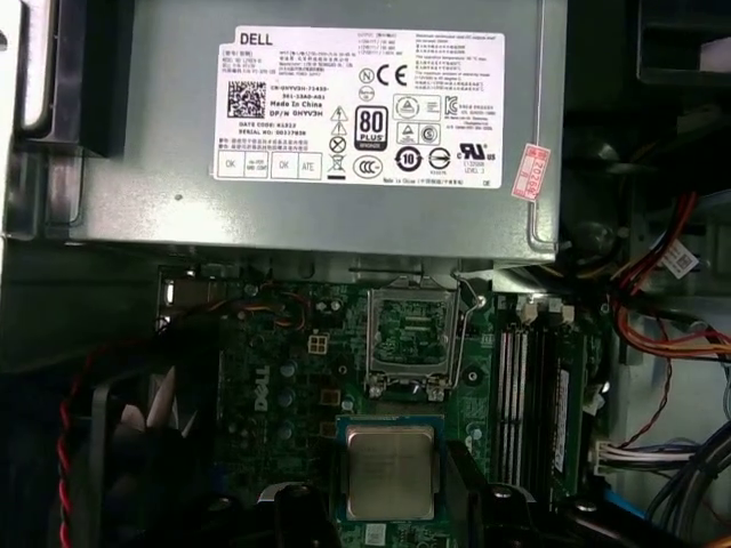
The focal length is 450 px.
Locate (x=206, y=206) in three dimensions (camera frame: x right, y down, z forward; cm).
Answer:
(-4.3, -2.0, 12.1)

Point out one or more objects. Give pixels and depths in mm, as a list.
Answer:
- green motherboard (287, 378): 262 mm
- dark square socket (410, 336): 262 mm
- grey power supply (344, 127): 121 mm
- cpu (391, 470): 154 mm

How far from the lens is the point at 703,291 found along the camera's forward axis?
263 mm

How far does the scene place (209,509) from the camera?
9.9cm

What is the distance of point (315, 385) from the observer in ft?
0.857

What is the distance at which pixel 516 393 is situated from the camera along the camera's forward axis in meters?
0.258

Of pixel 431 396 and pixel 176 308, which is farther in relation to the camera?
pixel 431 396

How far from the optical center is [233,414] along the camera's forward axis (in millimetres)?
263

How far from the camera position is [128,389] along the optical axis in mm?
133

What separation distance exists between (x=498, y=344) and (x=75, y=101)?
0.226 meters

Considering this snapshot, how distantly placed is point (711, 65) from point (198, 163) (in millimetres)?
145

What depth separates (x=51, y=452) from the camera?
121mm

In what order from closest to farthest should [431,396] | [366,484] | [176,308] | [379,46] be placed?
[379,46] < [366,484] < [176,308] < [431,396]

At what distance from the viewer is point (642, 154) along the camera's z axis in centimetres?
26.0

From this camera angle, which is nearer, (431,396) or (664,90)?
(664,90)

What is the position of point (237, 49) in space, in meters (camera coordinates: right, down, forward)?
(-0.035, -0.062, 0.121)

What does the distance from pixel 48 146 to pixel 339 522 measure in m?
0.143

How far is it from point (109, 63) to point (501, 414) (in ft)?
0.800
